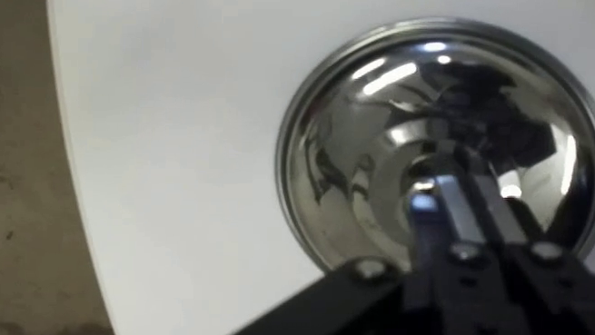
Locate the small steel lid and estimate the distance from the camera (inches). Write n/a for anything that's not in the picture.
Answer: <427, 116>, 7.3 in
